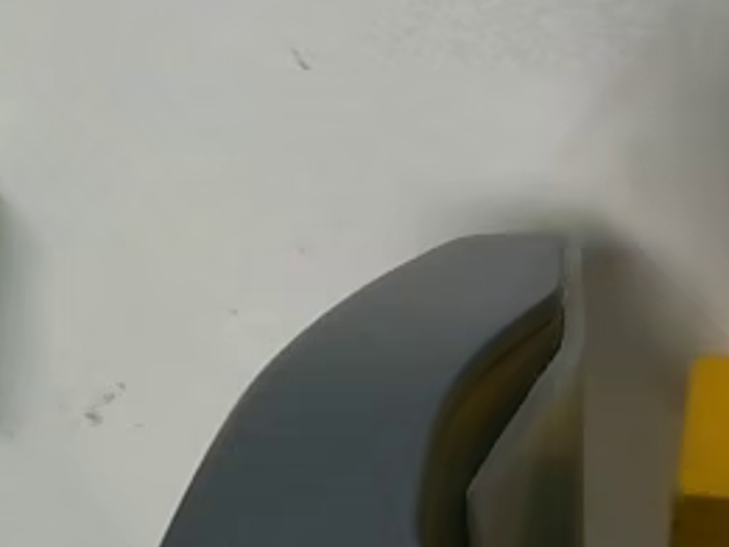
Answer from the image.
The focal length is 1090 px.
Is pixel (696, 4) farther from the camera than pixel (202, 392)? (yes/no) No
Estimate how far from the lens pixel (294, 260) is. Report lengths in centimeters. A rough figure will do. 17
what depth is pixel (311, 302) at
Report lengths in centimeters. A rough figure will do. 17
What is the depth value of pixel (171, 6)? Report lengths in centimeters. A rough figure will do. 16
